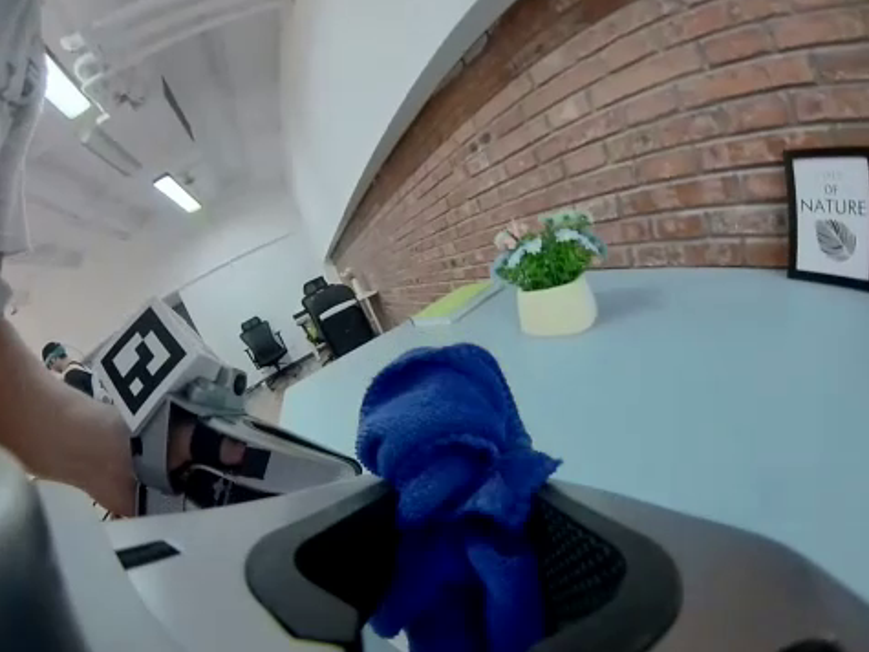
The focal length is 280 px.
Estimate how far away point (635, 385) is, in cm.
26.1
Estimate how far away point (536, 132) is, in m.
0.584
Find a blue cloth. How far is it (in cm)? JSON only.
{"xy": [441, 433], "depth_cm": 9.0}
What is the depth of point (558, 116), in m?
0.516
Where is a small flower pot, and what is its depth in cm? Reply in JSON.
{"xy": [557, 312], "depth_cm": 40.5}
